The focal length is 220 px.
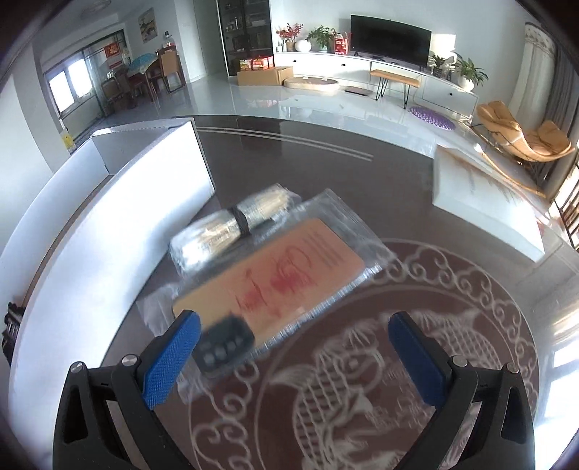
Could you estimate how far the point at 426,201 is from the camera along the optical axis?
239mm

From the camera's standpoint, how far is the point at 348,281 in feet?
0.570

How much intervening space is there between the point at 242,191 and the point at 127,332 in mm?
207

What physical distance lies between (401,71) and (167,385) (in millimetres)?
2695

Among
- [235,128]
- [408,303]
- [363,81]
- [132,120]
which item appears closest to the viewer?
[408,303]

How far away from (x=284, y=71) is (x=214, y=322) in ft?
9.154

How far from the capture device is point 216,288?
6.90 inches

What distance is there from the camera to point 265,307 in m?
0.166

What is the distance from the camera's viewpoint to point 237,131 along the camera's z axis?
1.167 ft

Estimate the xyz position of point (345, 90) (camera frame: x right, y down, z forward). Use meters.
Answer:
(0.563, -1.701, 1.910)

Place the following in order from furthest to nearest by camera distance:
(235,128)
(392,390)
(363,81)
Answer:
(363,81)
(235,128)
(392,390)

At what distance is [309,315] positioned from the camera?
0.528 ft

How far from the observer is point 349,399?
133 mm

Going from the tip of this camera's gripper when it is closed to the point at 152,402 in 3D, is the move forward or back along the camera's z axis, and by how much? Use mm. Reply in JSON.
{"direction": "back", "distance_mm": 77}

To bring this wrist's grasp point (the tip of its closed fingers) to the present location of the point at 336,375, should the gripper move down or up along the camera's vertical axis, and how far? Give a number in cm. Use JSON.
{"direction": "down", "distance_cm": 5.9}

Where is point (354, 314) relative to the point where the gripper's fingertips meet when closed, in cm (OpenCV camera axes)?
(4.9, 1.7, 4.2)

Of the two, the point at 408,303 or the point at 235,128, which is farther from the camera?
the point at 235,128

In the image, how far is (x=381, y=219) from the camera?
0.225m

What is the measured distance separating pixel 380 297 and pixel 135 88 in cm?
473.4

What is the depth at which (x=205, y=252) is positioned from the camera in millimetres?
183

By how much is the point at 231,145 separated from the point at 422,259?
0.321 m

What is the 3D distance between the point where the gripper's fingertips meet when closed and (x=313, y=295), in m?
0.042

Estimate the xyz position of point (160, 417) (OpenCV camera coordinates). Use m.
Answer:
(-0.112, 0.143, 0.121)

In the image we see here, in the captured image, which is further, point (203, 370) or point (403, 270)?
point (403, 270)

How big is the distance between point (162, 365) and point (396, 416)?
0.533 feet

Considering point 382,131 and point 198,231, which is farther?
point 382,131

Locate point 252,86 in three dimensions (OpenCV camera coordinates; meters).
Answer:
(-0.506, -2.016, 2.204)
